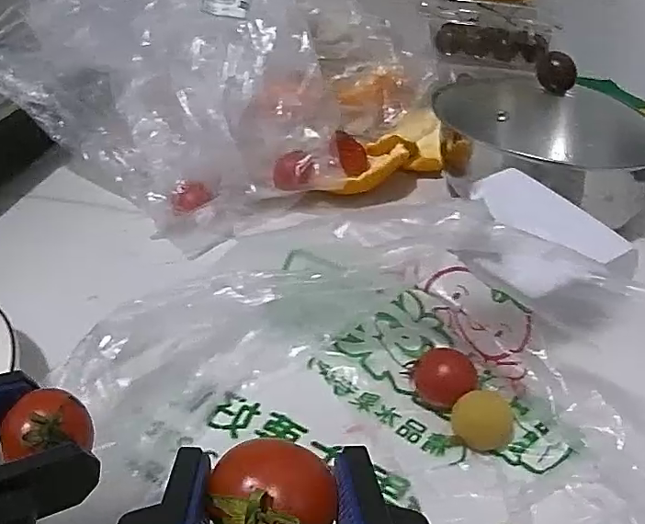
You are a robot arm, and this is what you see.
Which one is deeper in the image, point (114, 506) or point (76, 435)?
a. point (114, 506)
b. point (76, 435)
a.
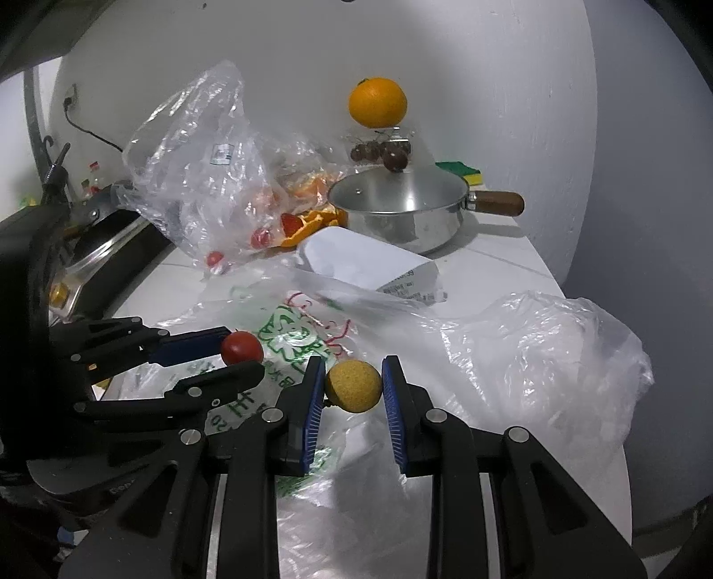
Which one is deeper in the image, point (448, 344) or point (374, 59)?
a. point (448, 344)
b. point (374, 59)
b.
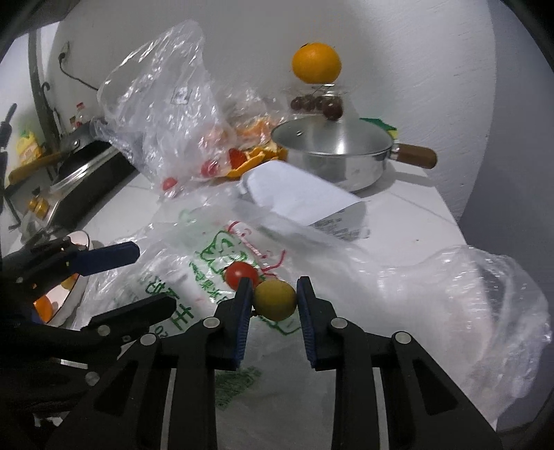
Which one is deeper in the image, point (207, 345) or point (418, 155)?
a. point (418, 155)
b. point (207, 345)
a.
